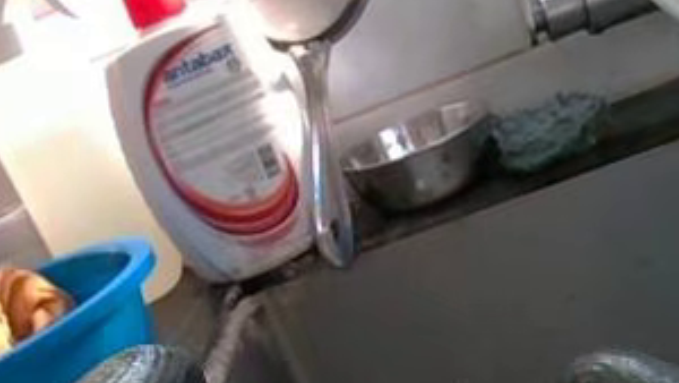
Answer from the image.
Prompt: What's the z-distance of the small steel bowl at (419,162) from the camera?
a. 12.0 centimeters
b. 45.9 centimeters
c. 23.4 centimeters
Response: b. 45.9 centimeters

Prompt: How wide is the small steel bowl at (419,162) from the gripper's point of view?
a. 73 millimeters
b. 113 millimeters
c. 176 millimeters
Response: a. 73 millimeters

